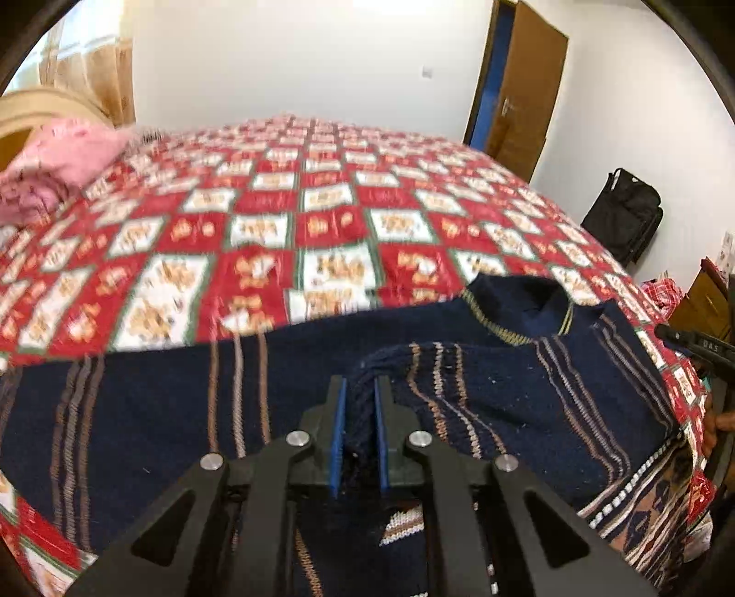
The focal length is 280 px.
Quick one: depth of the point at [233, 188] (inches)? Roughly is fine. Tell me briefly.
The depth of the point at [233, 188] is 16 inches.
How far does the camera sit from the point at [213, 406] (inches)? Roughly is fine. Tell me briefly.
Measured from the camera, the point at [213, 406] is 6 inches away.
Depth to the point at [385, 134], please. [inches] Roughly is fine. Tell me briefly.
In camera coordinates, the point at [385, 134] has a depth of 39 inches.
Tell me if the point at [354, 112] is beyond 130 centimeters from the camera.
yes
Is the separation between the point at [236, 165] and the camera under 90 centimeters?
yes
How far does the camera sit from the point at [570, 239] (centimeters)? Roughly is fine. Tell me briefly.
The distance between the lens and the point at [570, 239] is 48 centimeters.
